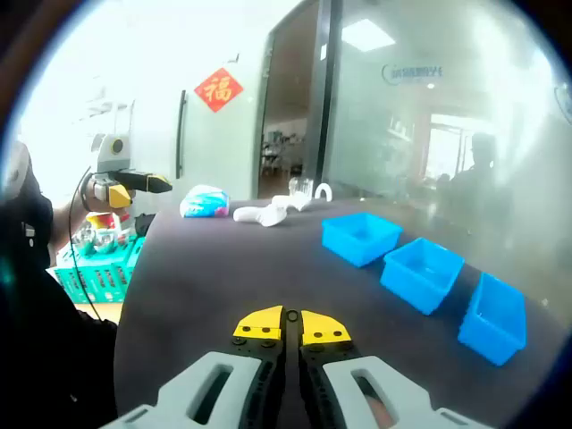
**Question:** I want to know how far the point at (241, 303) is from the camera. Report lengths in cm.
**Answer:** 22.5 centimeters

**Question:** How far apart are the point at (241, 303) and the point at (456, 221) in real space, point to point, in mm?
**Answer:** 552 millimeters

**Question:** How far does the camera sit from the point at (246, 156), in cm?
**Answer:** 158.7 centimeters

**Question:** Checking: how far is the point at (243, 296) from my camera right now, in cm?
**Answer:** 23.9 centimeters

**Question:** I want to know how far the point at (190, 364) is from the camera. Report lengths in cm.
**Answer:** 12.5 centimeters

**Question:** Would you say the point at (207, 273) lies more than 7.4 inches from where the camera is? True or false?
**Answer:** True

